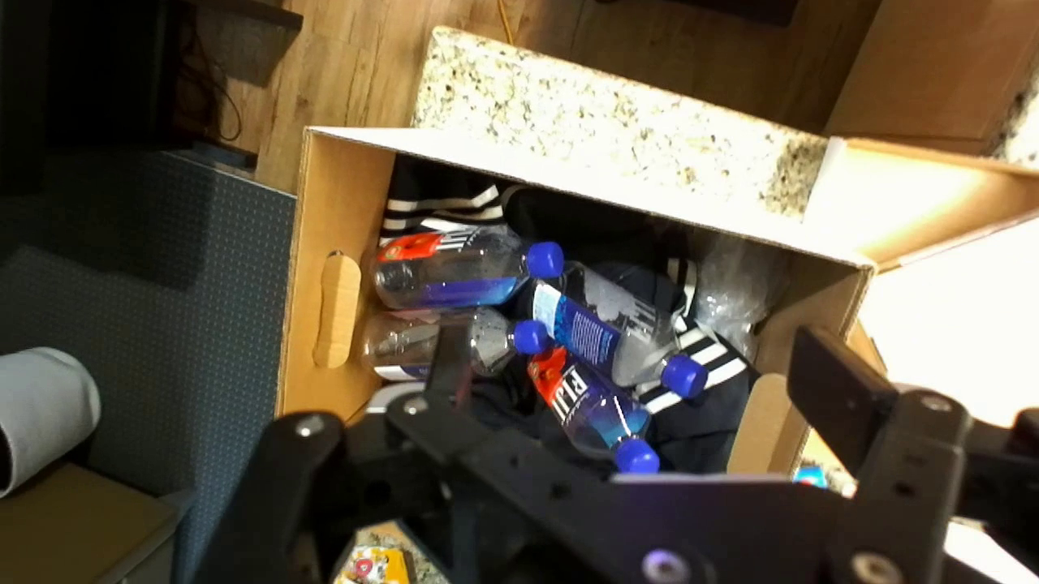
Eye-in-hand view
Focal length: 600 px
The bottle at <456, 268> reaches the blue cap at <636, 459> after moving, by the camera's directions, 14.6 centimeters to the right, 15.0 centimeters down and 5.8 centimeters back.
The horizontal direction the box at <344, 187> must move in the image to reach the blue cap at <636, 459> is right.
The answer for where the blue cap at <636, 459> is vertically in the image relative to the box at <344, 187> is down.
